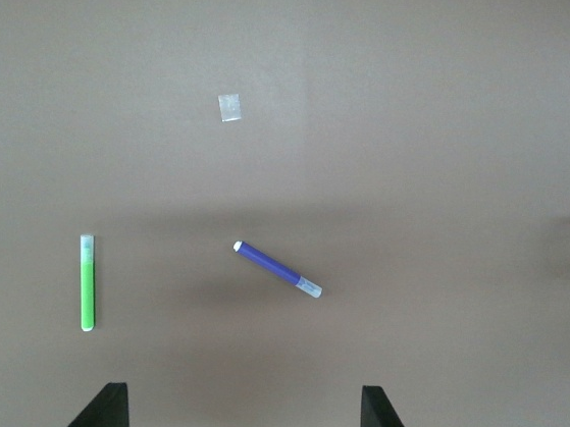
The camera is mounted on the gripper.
From the hand's current position, the small pale scrap located at 230,107 is to the left.
Measured at the fingertips, my distance to the purple pen located at 242,248 is 35 cm.
